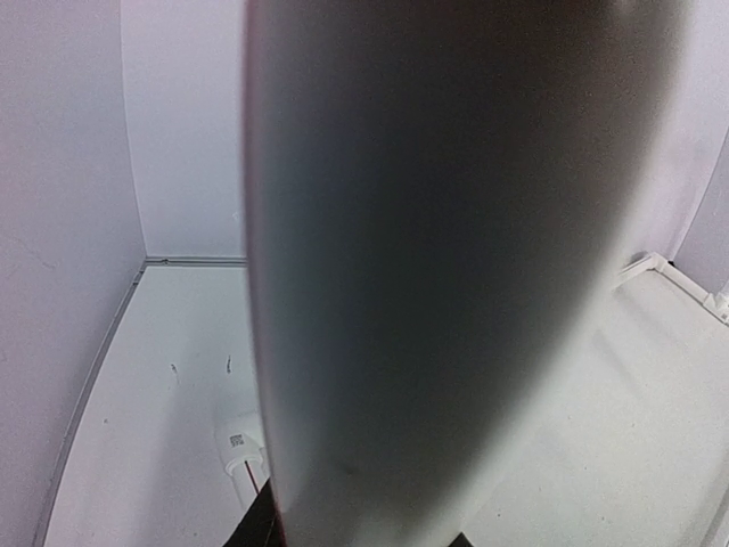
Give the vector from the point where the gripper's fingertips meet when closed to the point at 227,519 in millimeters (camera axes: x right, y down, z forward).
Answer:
(-102, 149, 159)

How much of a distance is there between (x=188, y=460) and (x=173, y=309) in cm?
19.8

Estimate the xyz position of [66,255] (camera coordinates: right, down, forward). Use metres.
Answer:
(-0.299, -0.011, 0.326)

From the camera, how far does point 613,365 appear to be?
0.411 metres

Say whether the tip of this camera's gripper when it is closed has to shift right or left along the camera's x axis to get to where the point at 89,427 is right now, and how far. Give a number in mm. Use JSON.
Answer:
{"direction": "left", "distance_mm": 256}

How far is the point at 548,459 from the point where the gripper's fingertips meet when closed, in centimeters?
31.9

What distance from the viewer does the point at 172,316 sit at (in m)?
0.422

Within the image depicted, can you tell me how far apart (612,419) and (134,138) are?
2.318 ft

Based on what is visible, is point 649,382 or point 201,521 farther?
point 649,382

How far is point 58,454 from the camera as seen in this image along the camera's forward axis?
264 millimetres

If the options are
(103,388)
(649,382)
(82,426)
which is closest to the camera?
(82,426)

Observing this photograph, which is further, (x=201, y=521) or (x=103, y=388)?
(x=103, y=388)

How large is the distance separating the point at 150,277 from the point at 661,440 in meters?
0.670

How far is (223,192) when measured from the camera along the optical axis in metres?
0.543

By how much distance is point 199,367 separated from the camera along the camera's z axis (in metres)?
0.370

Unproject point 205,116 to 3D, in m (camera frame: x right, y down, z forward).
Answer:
(-0.201, -0.202, 0.471)

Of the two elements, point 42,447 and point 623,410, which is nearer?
point 42,447

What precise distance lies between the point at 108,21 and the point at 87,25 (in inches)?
2.14

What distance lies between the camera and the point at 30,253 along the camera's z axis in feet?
0.866

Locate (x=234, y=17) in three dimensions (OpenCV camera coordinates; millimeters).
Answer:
(-149, -307, 397)

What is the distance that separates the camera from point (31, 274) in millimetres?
266

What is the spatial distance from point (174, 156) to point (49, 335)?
307 mm

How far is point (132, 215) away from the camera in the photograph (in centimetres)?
49.5

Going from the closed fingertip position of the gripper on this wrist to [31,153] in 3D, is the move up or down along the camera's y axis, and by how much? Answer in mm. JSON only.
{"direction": "up", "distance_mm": 153}

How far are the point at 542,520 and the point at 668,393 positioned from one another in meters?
0.272

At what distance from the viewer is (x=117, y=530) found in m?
0.223

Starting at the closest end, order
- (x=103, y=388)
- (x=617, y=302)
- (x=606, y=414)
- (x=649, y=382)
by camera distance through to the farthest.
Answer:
(x=103, y=388) < (x=606, y=414) < (x=649, y=382) < (x=617, y=302)
